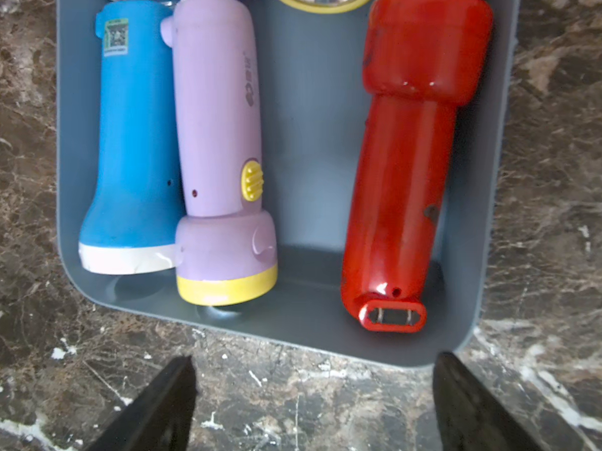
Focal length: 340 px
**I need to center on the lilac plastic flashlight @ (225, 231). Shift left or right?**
left

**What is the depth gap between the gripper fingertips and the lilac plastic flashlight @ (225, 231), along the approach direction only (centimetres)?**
5.7

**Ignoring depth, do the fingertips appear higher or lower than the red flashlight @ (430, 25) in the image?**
lower

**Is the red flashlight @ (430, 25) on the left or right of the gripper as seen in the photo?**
right

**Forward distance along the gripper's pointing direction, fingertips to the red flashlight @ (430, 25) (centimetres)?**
6.7

